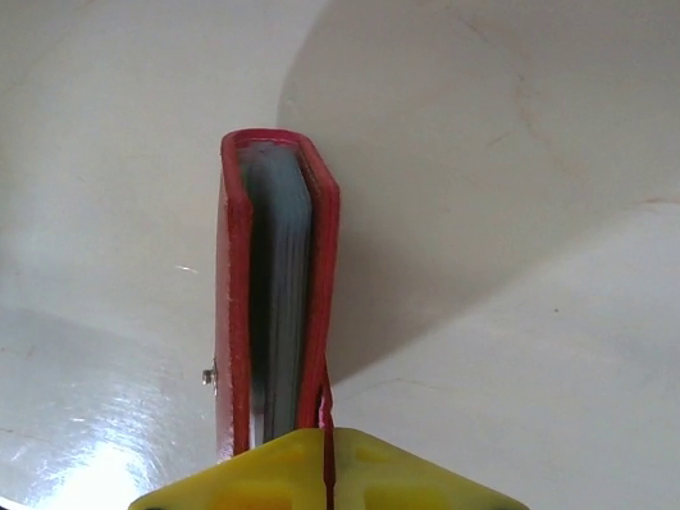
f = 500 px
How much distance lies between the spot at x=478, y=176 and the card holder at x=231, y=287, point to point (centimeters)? 7.9
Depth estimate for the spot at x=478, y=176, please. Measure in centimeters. 13.9
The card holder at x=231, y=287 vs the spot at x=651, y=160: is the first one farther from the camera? No
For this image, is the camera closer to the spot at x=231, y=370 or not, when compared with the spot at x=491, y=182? Yes
